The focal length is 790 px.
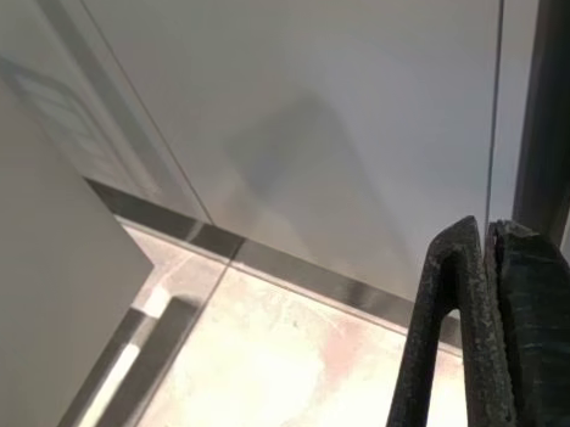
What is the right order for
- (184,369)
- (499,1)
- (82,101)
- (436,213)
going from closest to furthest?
(499,1)
(436,213)
(82,101)
(184,369)

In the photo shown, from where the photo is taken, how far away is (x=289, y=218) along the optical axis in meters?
0.78

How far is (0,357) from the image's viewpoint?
0.76m

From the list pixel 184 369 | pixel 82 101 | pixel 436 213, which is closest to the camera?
pixel 436 213

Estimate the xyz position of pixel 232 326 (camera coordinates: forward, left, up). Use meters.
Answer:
(0.955, 0.059, -0.133)

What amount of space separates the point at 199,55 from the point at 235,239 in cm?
42.9

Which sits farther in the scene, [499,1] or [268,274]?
[268,274]

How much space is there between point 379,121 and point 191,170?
28.6 centimetres

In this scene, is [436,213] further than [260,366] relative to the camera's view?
No

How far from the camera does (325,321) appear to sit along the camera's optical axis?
0.94 metres

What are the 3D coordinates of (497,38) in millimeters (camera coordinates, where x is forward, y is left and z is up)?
(424, -116, 96)

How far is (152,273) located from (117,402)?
16.0cm

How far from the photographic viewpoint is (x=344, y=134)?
0.59 metres

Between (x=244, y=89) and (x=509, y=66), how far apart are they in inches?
9.04

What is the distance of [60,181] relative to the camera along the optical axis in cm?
73.9

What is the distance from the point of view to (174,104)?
68.6 centimetres

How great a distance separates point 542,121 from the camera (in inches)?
18.40

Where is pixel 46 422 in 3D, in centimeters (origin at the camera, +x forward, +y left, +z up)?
(87.2, 24.5, -22.1)

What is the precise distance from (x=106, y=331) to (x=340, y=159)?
394 mm

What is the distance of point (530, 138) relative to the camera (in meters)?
0.49

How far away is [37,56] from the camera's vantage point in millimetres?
736

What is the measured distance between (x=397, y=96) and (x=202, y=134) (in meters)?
0.24
